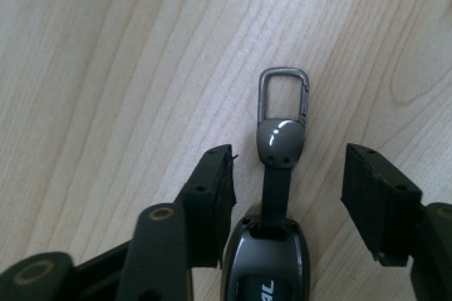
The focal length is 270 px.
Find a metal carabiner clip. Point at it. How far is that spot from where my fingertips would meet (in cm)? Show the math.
Where the fingertips would meet: pixel (284, 168), depth ≈ 11.4 cm
Metal carabiner clip: pixel (280, 132), depth ≈ 11.3 cm
Forward = object depth - fingertip depth = 11.3 - 11.4 = -0.1 cm
Right of the fingertips ≈ -0.2 cm
Down from the fingertips ≈ -1.5 cm
Total distance = sqrt(forward^2 + right^2 + down^2) = sqrt((-0.1)^2 + (-0.2)^2 + (-1.5)^2) = 1.5 cm
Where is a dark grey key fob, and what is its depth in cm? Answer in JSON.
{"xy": [265, 269], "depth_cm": 11.7}
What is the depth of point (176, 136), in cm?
13.1
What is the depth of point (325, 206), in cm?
13.1
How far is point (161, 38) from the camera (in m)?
0.122
